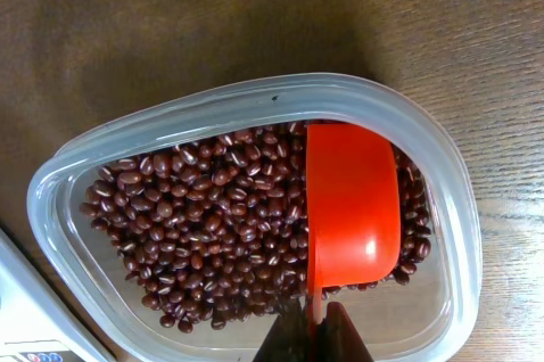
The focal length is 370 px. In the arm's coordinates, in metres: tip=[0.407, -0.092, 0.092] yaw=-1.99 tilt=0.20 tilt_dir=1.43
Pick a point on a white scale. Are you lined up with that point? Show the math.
White scale: at (25, 342)
Where the gripper would land: (359, 161)
Offset right in the image ~ -0.260 m
Offset up in the image ~ -0.180 m
Image right, in the arm's axes = (cos(yaw), sin(yaw)) = (cos(-1.99), sin(-1.99)) = (-0.407, -0.913)
Image up, in the arm's axes = (-sin(yaw), cos(yaw)) = (0.913, -0.407)
Move = offset right * image right + offset up * image up = -0.260 * (-0.407, -0.913) + (-0.180) * (0.913, -0.407) = (-0.059, 0.311) m
New position = tip + move = (0.407, -0.092) + (-0.059, 0.311) = (0.348, 0.219) m
Length of the move = sqrt((-0.059)**2 + 0.311**2) = 0.317 m
Lined up (within 0.02 m)? 0.317 >= 0.02, so no
